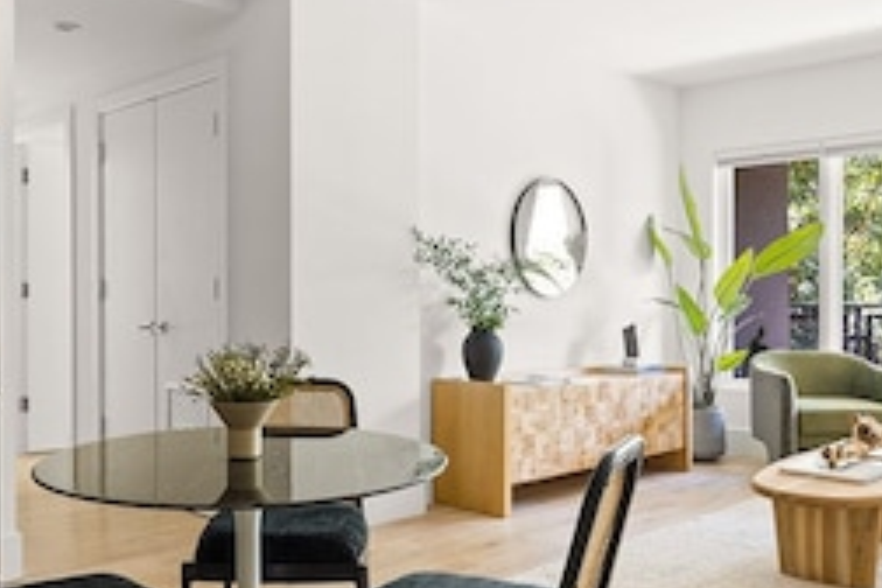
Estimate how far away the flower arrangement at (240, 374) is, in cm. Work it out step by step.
Endpoints: (188, 375), (306, 372)
Physical size ~ 24.8 cm
Apparent size = sqrt((306 - 188)**2 + (375 - 372)**2) = 118 px
Focal length ~ 1010 px
Depth = focal length * physical size / apparent size = 1010 * 24.8 / 118 = 212.3 cm
